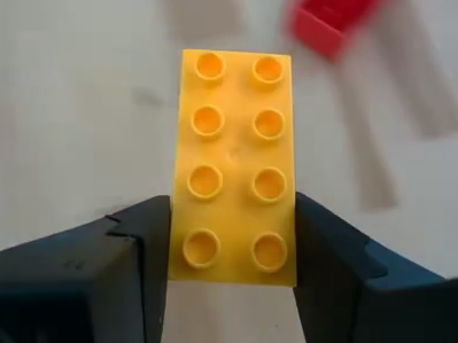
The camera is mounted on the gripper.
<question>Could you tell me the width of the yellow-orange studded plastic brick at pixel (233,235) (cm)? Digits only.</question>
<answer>3.0</answer>
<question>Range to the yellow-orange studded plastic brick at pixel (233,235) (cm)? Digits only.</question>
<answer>9.1</answer>
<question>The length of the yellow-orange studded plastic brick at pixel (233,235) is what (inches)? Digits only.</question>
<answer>2.4</answer>
